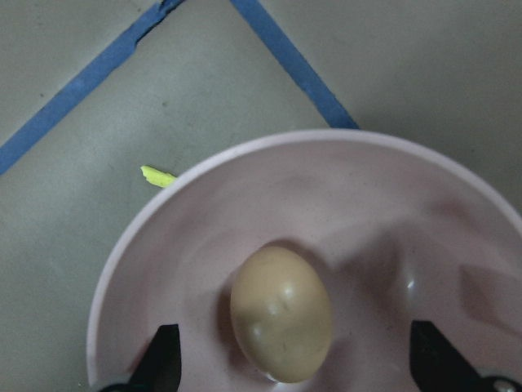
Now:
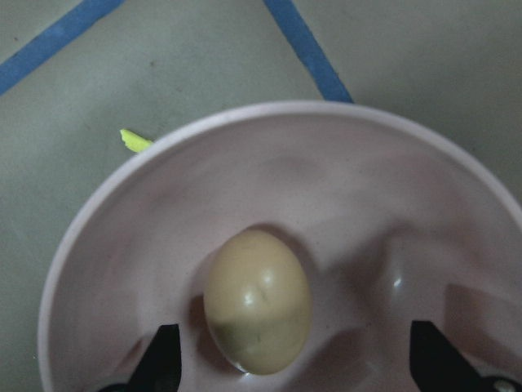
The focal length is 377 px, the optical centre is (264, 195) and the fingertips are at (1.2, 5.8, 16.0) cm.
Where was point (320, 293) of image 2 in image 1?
[339, 300]
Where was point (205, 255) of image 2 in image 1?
[228, 274]
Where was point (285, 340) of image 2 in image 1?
[309, 348]
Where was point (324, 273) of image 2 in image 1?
[341, 281]
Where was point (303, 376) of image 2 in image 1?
[331, 383]
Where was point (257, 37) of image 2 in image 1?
[257, 70]
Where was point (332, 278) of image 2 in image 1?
[349, 285]
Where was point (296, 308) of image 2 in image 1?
[316, 316]
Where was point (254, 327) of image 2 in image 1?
[279, 337]
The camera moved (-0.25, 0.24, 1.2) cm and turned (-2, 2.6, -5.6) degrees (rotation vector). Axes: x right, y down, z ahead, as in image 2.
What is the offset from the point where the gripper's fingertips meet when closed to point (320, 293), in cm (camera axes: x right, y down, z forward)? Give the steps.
Match in image 1: (339, 300)
Lens distortion: small
With the camera's turn undone = (339, 300) rotated by (2, -2.6, 5.6) degrees = (311, 291)
Parallax in x = 311 - 320 = -9 px, too small to triangulate
Estimated depth ≈ 17.3 cm
Right of the camera = (x - centre x) * depth / focal length = (320 - 264) * 17.3 / 377 = 2.6 cm
Down from the camera = (y - centre y) * depth / focal length = (293 - 195) * 17.3 / 377 = 4.5 cm
Offset = (right, down, depth) - fingertips = (2.6, 4.5, 17.3) - (1.2, 5.8, 16.0) = (1.4, -1.3, 1.3) cm
Would closing now pinch that exact spot? maybe
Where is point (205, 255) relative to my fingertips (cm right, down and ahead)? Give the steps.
Match in image 1: (228, 274)
Lens distortion: small
With the camera's turn undone = (228, 274) rotated by (2, -2.6, 5.6) degrees = (204, 256)
Parallax in x = 204 - 205 = -1 px, too small to triangulate
Estimated depth ≈ 16.6 cm
Right of the camera = (x - centre x) * depth / focal length = (205 - 264) * 16.6 / 377 = -2.6 cm
Down from the camera = (y - centre y) * depth / focal length = (255 - 195) * 16.6 / 377 = 2.6 cm
Offset = (right, down, depth) - fingertips = (-2.6, 2.6, 16.6) - (1.2, 5.8, 16.0) = (-3.8, -3.2, 0.6) cm
Would closing now pinch that exact spot? no
